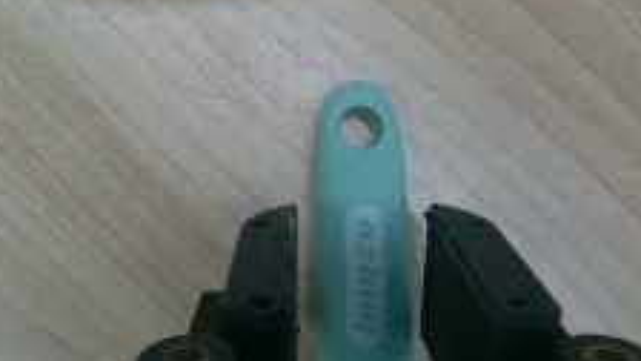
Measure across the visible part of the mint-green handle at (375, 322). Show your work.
Real size ~ 1.4 cm
Opposite edges: (319, 322), (410, 322)
Apparent size = 410 - 319 = 91 px
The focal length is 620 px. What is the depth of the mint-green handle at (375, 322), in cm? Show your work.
Distance = focal length * real size / apparent size = 620 * 1.4 / 91 = 9.5 cm
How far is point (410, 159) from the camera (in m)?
0.117
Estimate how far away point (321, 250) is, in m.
0.096
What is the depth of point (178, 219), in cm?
11.6
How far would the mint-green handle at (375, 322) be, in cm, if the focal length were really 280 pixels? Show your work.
Distance = focal length * real size / apparent size = 280 * 1.4 / 91 = 4.3 cm
